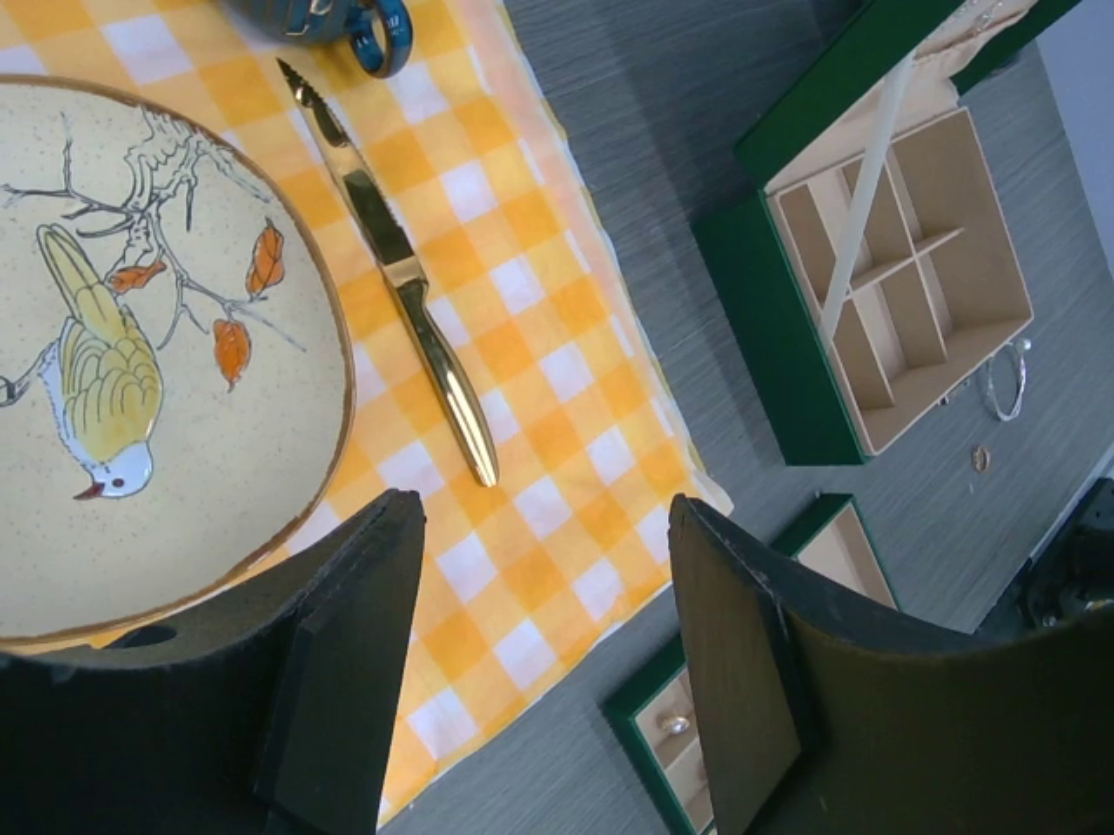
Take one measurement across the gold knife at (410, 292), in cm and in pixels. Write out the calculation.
Real span ~ 19.9 cm
Opposite edges: (312, 87), (497, 475)
Apparent span = sqrt((497 - 312)**2 + (475 - 87)**2) = 430 px
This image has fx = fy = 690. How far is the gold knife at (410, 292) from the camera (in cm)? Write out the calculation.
Distance from the camera = focal length * real span / apparent span = 690 * 19.9 / 430 = 31.9 cm
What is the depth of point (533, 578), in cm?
34.2
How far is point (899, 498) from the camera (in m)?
0.508
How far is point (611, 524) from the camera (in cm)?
36.6
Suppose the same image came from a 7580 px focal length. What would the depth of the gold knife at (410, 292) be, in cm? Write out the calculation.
Distance from the camera = focal length * real span / apparent span = 7580 * 19.9 / 430 = 350.8 cm
